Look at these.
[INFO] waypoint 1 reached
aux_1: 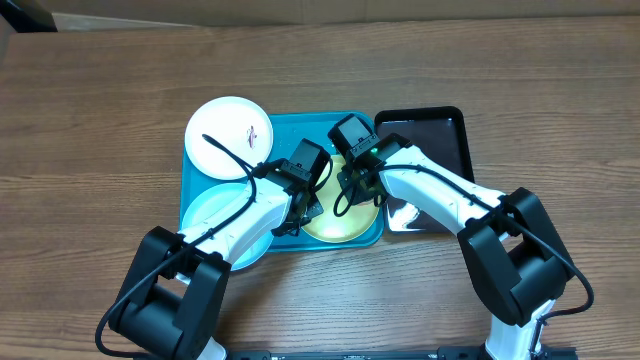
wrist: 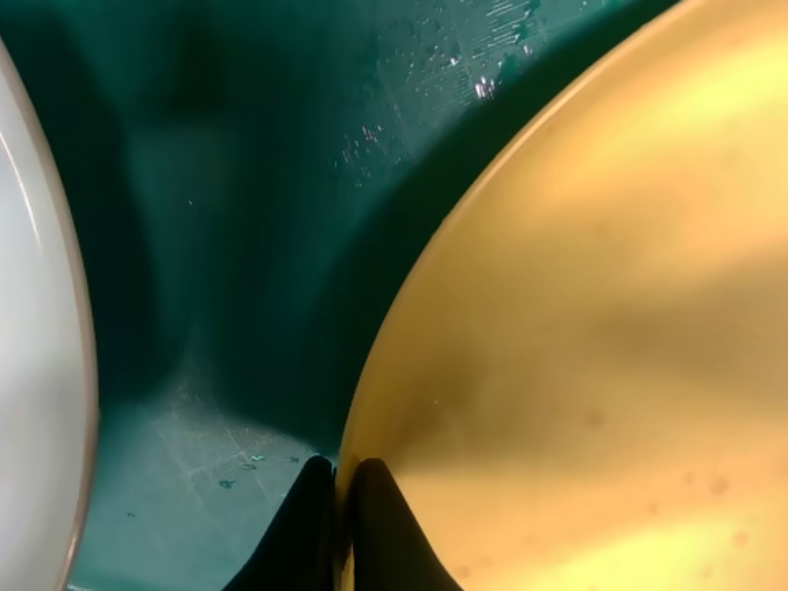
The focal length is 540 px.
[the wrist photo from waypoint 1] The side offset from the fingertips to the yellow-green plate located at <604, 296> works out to 4.6 centimeters right.
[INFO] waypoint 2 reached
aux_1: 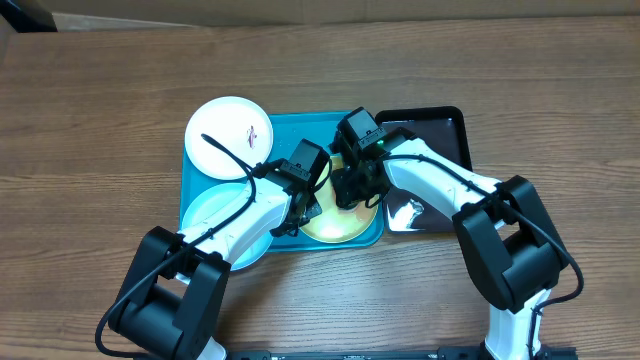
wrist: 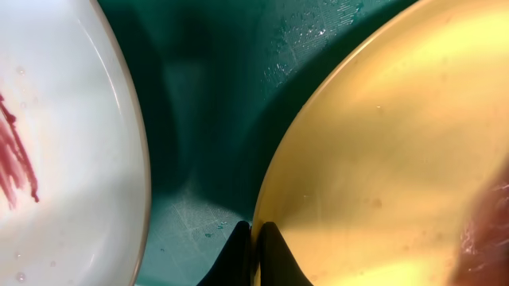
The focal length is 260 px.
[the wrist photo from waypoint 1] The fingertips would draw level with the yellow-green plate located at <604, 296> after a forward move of 1.2 centimeters.
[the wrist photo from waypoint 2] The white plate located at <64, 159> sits 6.9 centimeters from the gripper's fingertips.
